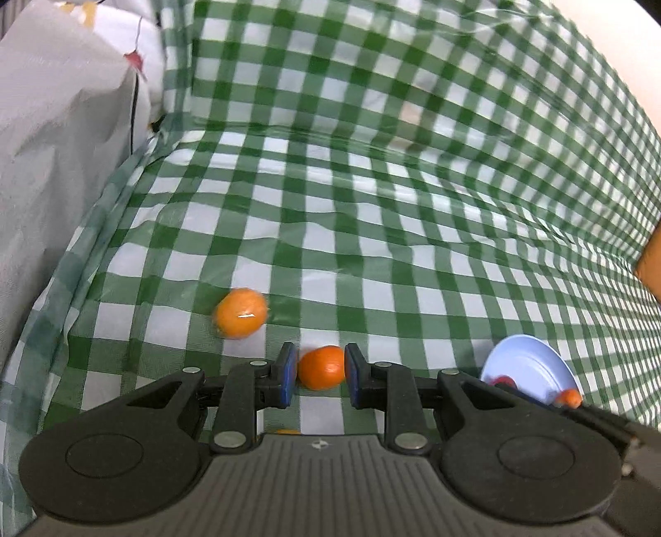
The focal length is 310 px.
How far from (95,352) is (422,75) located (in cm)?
51.0

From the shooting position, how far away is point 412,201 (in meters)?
0.410

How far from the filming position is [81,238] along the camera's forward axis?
20.3 cm

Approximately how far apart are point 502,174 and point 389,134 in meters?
0.245

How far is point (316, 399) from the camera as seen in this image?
0.222 m

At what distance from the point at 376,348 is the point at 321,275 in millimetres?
85

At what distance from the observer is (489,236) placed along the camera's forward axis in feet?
1.383

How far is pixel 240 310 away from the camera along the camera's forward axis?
217 millimetres

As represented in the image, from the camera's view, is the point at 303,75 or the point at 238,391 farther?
the point at 303,75

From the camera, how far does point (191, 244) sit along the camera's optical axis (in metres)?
0.264

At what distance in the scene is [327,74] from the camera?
362 millimetres

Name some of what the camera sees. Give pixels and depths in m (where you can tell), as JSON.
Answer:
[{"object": "orange cushion", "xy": [650, 264]}, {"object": "mandarin", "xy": [321, 368], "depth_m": 0.207}, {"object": "crumpled grey-white bag", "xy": [62, 145]}, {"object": "pale blue plate", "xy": [524, 364], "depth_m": 0.288}]

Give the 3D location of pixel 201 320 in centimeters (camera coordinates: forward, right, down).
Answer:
(22.8, -9.5, 3.5)

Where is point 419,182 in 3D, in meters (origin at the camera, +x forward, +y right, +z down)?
(0.442, 0.149, -0.143)

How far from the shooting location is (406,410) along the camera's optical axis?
0.073 meters

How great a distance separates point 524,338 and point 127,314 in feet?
1.290

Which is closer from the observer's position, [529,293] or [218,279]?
[218,279]
